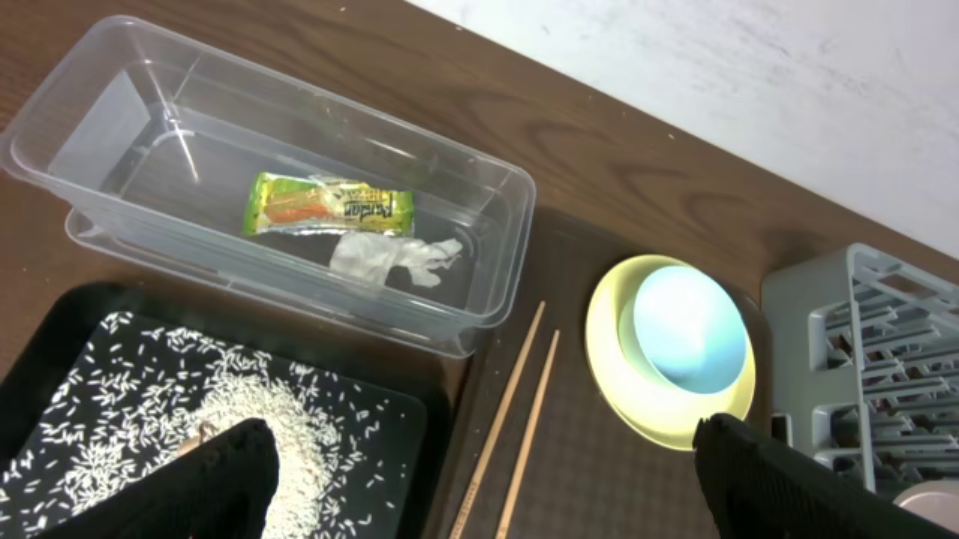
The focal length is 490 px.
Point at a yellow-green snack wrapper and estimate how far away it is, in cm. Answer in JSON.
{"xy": [321, 204], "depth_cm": 40.8}
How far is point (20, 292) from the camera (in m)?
0.337
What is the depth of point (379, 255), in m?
0.393
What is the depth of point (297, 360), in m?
0.373
